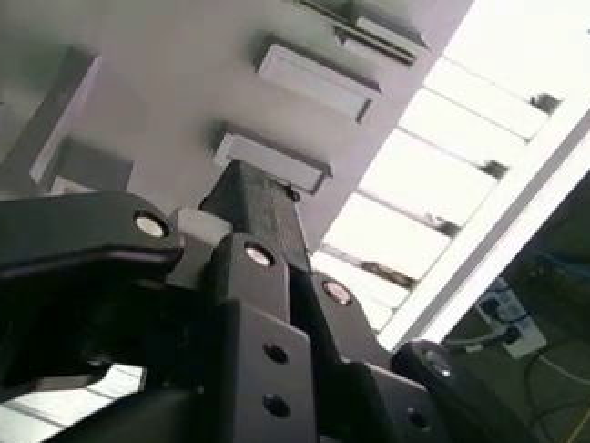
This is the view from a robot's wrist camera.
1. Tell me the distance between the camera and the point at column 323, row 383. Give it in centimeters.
About 11.2 centimetres
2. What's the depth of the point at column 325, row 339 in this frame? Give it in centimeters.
About 11.7 centimetres
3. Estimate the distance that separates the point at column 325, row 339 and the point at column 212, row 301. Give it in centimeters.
About 2.1 centimetres
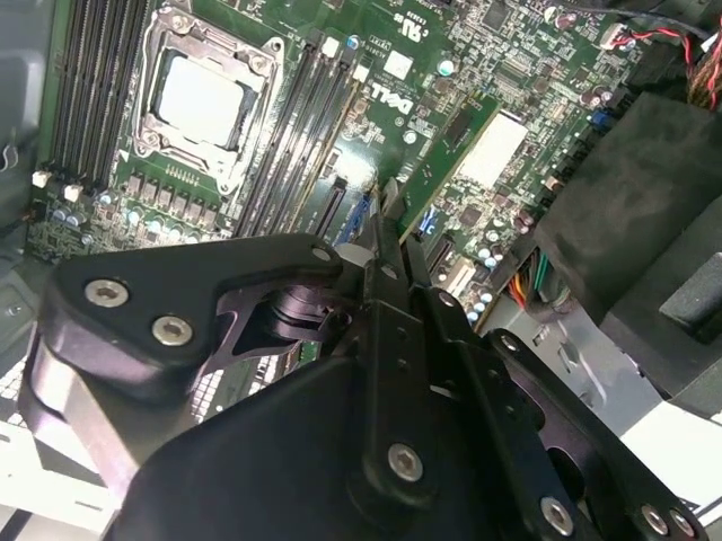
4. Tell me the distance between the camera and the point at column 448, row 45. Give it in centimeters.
About 24.9 centimetres
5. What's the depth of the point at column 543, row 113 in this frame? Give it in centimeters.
About 26.5 centimetres
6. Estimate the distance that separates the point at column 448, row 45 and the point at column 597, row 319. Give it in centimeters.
About 16.6 centimetres
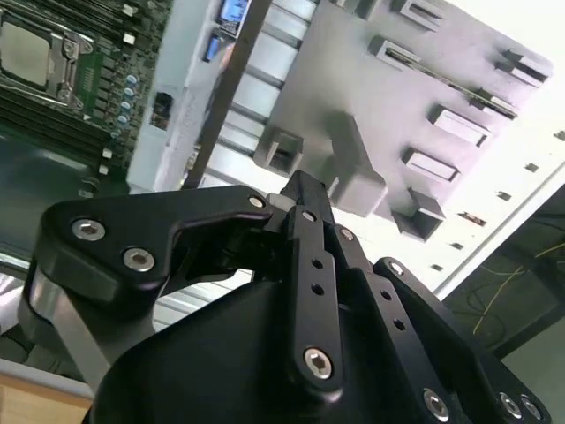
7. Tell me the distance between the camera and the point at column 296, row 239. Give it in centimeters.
About 10.4 centimetres
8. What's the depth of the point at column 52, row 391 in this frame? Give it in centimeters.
About 84.3 centimetres
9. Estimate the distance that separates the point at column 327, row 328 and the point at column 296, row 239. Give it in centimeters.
About 3.4 centimetres
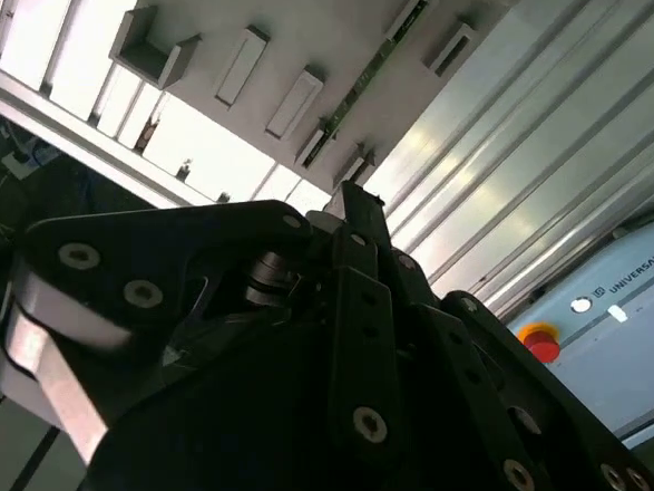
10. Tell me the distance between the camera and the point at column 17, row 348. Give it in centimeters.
About 7.8 centimetres
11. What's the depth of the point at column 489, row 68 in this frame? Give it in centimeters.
About 31.2 centimetres
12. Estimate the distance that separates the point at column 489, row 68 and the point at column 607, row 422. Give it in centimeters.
About 39.5 centimetres
